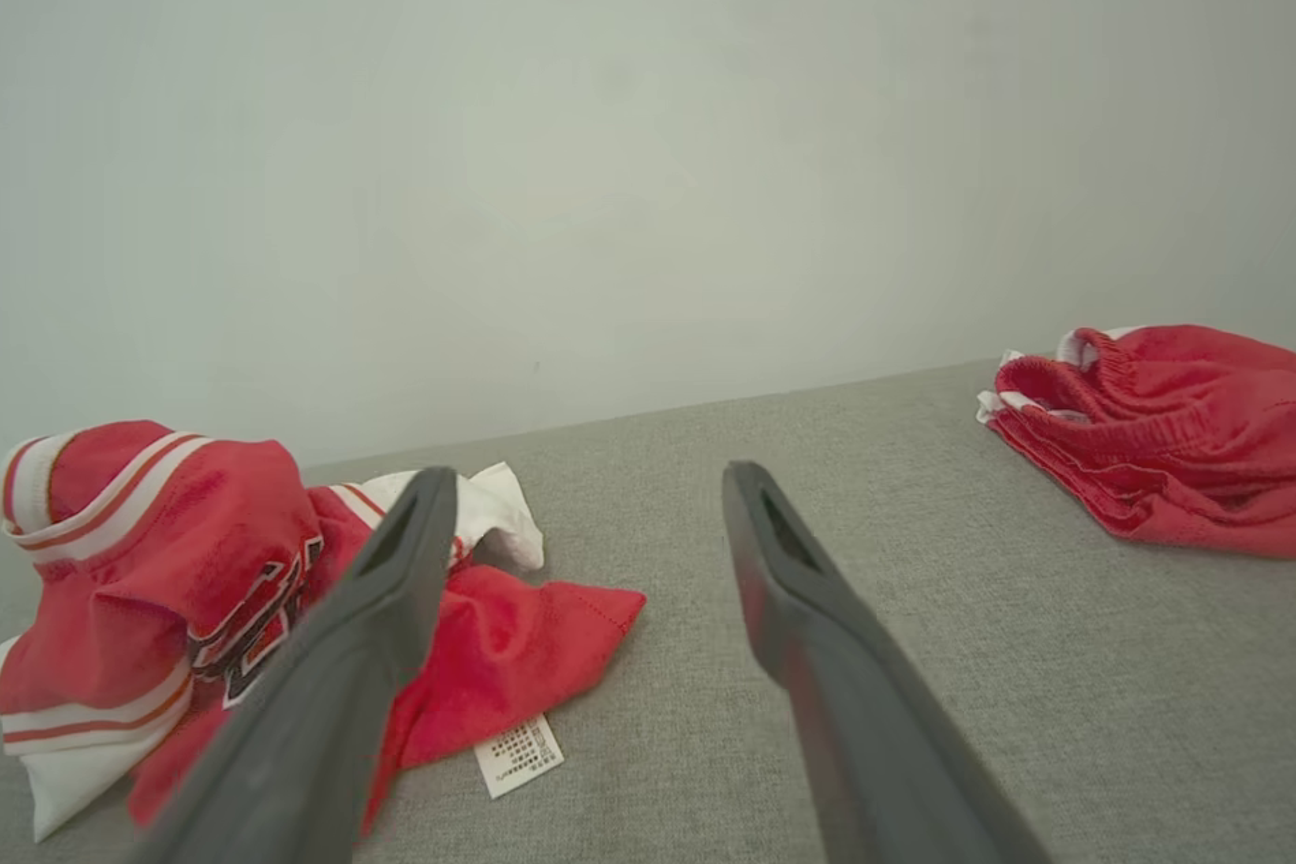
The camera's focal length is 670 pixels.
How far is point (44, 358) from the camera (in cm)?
65.1
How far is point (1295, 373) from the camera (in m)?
0.279
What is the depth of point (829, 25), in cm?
49.0
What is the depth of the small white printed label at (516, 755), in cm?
22.1
